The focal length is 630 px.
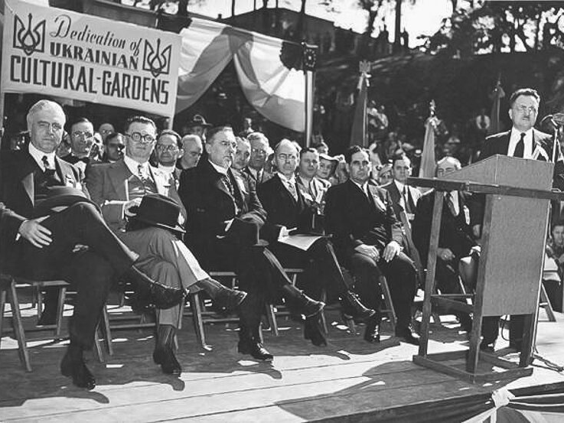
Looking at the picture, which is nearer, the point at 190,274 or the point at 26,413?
the point at 26,413

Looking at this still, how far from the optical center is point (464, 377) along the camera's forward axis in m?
3.57

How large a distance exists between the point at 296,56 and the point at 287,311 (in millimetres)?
4316

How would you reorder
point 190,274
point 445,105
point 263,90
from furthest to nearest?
point 445,105, point 263,90, point 190,274

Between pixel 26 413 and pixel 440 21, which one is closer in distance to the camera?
pixel 26 413

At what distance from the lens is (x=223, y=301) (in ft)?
11.5

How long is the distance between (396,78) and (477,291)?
836cm

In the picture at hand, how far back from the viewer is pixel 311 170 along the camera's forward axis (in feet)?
16.7

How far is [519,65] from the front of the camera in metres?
10.9

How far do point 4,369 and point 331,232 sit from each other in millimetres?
2441

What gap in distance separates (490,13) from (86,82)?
8065mm

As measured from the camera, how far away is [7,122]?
617cm

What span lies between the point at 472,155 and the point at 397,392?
8.55 metres

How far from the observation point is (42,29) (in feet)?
17.0

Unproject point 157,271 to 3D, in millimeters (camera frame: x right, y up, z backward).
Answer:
(-676, -328, -3421)

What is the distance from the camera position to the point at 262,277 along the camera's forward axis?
3.83m

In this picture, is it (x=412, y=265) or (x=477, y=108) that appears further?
(x=477, y=108)

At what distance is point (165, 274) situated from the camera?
3420 millimetres

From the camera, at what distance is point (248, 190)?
4.54m

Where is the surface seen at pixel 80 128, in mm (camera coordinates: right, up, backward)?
(-1563, 642, -4901)

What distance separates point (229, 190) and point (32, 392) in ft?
6.20

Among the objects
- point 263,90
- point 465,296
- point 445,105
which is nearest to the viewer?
point 465,296

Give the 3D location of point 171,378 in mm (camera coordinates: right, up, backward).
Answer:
(-568, -860, -3254)
